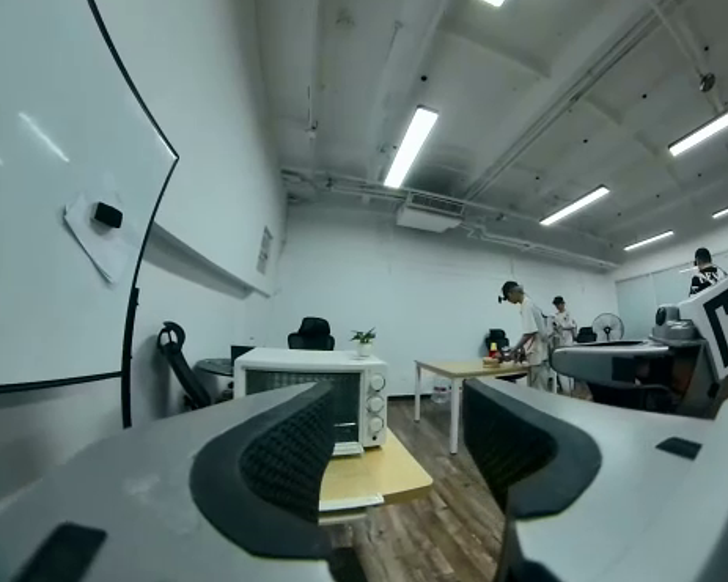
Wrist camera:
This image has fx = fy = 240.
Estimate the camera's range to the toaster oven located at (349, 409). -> About 0.657 m from the camera.
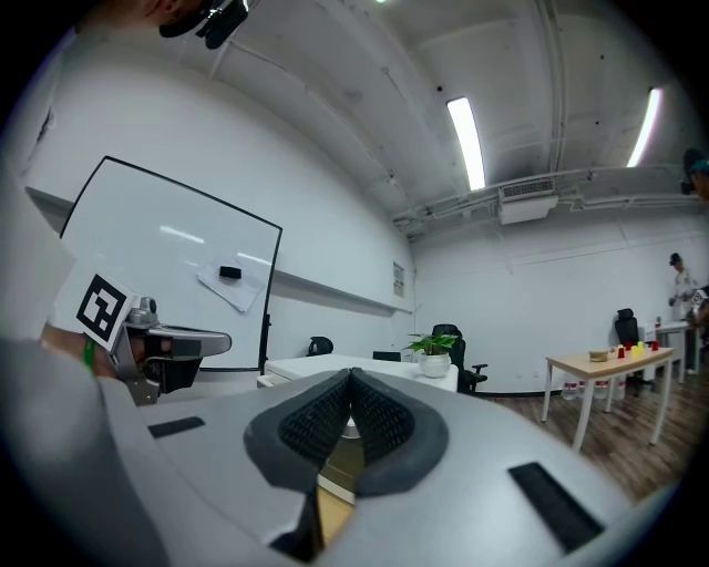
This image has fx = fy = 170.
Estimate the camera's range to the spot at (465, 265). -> About 2.566 m from the camera.
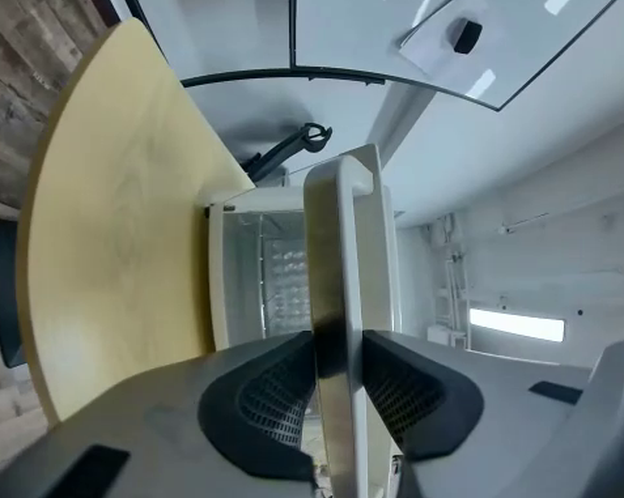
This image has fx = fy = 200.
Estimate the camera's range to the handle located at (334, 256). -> About 0.094 m from the camera.
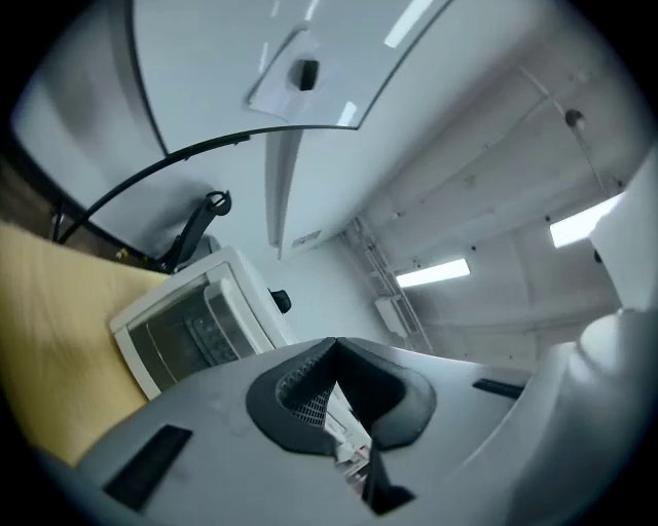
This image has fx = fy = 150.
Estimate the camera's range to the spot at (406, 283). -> About 2.266 m from the camera.
